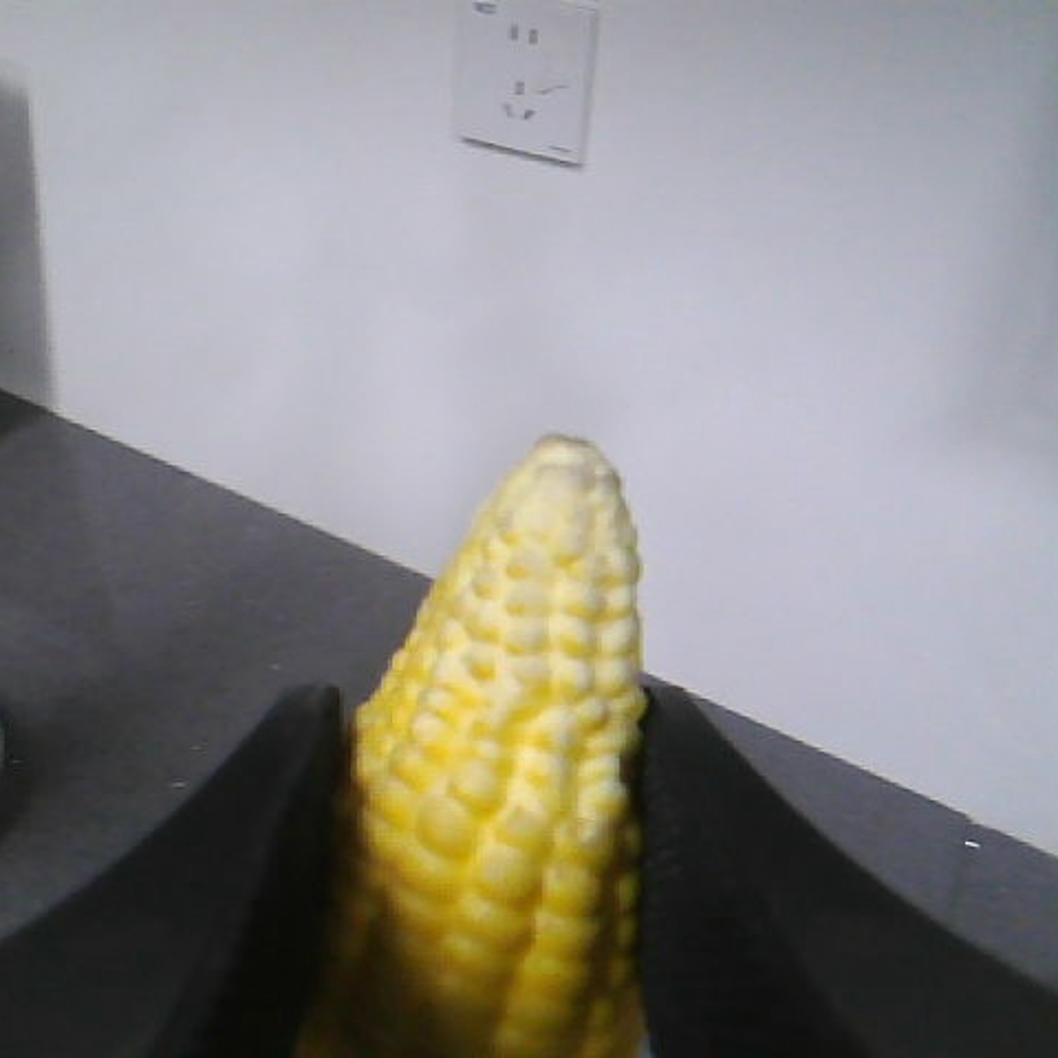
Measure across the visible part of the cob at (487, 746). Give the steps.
Physical size ≈ 2.9 cm
Endpoints: (353, 746), (635, 748)
Size in pixels = √((635 − 353)² + (748 − 746)²) = 282 px
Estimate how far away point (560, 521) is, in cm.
11.2
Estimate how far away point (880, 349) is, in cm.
62.3
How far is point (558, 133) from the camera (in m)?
0.66
